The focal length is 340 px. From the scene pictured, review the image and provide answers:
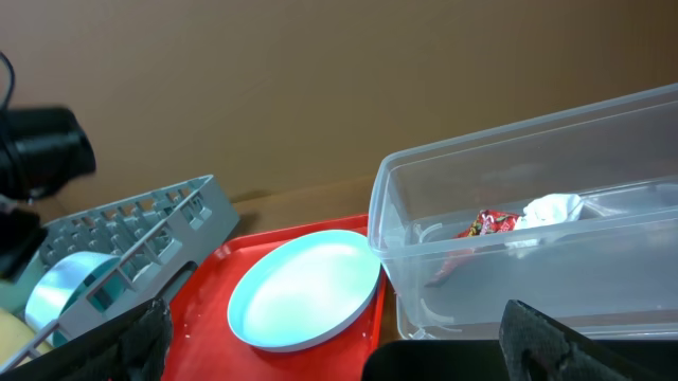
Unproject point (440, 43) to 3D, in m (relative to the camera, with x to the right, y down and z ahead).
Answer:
(0.155, -0.216, 0.508)

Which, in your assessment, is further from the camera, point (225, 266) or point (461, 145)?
point (225, 266)

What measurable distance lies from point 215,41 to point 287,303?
46.0 centimetres

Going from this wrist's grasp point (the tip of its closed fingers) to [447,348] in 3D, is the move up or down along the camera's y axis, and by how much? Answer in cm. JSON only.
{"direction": "down", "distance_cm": 7.5}

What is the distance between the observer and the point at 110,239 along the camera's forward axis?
698 mm

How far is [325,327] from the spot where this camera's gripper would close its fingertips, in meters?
0.263

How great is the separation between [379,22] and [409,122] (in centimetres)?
16.2

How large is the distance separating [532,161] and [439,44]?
23.9 centimetres

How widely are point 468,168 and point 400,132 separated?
8.63 inches

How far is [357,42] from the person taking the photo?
536 millimetres

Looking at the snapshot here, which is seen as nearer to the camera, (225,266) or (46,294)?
(46,294)

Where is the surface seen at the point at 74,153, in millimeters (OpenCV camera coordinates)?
(-236, -32, 308)

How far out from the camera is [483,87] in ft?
1.712

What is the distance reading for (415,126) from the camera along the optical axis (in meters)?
0.576

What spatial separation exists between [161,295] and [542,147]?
19.62 inches

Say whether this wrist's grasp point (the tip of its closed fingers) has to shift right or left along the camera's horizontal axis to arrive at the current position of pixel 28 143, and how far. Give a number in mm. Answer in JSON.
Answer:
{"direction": "left", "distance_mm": 256}

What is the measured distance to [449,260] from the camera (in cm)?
24.5

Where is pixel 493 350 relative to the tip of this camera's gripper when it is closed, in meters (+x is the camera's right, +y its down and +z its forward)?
(0.104, 0.072, 0.130)

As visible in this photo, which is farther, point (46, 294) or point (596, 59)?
point (596, 59)

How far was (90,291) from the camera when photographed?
0.377 meters

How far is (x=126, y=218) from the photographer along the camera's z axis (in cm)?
69.9

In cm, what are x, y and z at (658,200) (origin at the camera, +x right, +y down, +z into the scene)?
(31.3, 1.1, 33.0)

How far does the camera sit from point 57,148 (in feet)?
0.979

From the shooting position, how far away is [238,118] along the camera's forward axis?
2.138 feet

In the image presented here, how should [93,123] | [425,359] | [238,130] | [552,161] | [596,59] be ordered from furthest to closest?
[93,123]
[238,130]
[596,59]
[552,161]
[425,359]

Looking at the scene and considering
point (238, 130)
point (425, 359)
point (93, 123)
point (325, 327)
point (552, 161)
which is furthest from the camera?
point (93, 123)

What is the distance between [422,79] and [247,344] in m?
0.443
